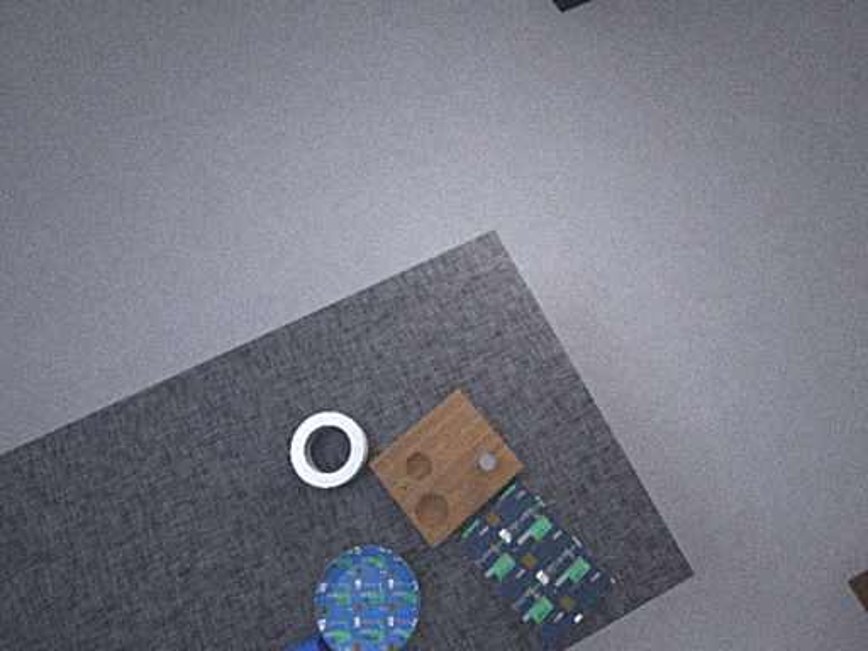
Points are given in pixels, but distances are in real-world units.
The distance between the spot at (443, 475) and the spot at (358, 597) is 222 mm.
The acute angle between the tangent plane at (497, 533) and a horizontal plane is 0 degrees.
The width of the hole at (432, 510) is 52 mm.
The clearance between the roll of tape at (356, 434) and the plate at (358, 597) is 97 mm.
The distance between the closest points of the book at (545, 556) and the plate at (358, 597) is 81 mm.
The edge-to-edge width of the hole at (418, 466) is 43 mm.
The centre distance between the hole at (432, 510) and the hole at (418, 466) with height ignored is 70 mm.
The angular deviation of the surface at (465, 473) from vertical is 90 degrees.
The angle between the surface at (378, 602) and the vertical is 90 degrees.
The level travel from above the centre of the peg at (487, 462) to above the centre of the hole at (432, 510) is 111 mm.
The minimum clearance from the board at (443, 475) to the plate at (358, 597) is 44 mm.
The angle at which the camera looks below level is 74 degrees.
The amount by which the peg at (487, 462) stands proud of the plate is 47 mm.
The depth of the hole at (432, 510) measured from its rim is 13 mm.
